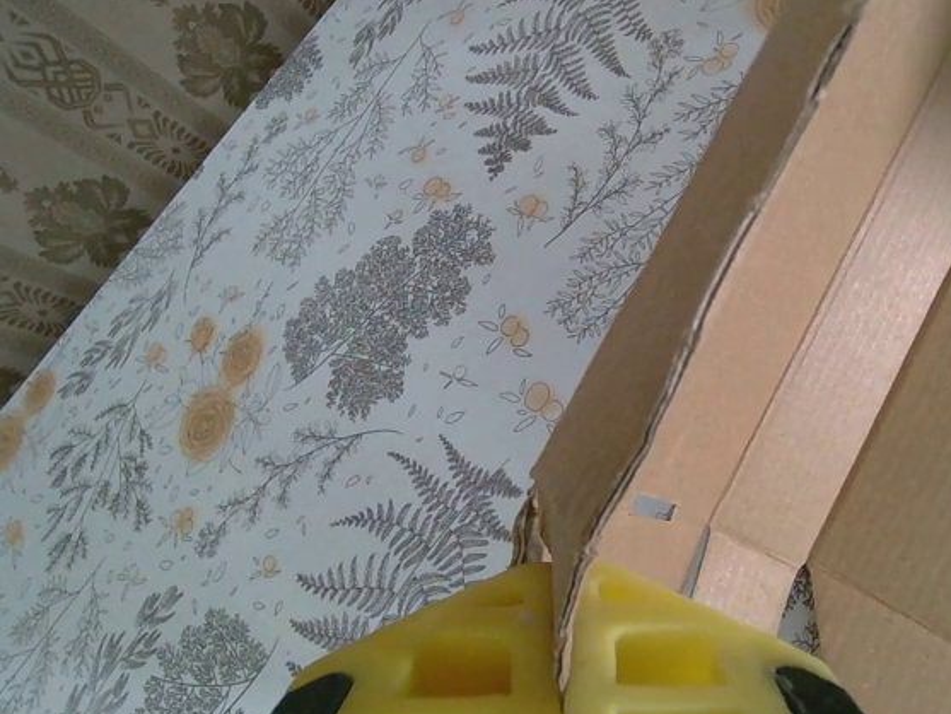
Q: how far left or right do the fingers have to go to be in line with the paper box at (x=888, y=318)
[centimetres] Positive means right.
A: +10.6
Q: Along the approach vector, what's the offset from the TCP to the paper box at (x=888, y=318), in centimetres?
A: 12.8
